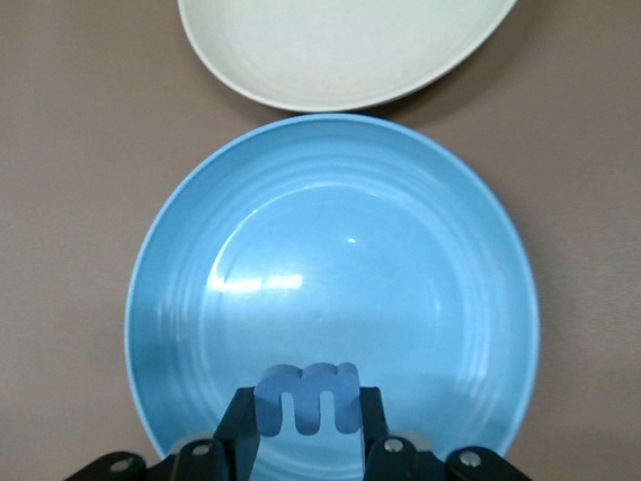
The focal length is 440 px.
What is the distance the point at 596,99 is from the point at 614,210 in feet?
0.180

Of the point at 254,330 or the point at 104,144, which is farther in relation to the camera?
the point at 104,144

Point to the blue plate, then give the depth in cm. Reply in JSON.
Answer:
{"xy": [446, 272], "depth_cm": 20.7}

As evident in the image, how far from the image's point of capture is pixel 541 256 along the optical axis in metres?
0.200

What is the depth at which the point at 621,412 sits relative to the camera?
0.589 ft

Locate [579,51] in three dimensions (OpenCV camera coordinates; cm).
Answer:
(12.8, -9.4, 21.1)

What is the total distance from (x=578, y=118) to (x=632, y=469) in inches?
6.23

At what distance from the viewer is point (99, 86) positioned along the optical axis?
0.982 ft

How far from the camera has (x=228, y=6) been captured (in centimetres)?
26.9

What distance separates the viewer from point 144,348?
0.228m

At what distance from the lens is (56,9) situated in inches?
12.77

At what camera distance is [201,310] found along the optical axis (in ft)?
0.789

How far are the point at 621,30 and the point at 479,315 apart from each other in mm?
155

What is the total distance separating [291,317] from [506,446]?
0.379 feet

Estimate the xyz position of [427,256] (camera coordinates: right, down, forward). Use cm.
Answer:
(5.2, 0.8, 21.1)

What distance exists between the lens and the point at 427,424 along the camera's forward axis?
0.643 ft

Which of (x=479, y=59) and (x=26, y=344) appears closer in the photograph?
(x=479, y=59)

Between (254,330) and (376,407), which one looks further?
(254,330)

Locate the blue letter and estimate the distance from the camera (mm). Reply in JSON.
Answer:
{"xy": [309, 398], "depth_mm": 144}
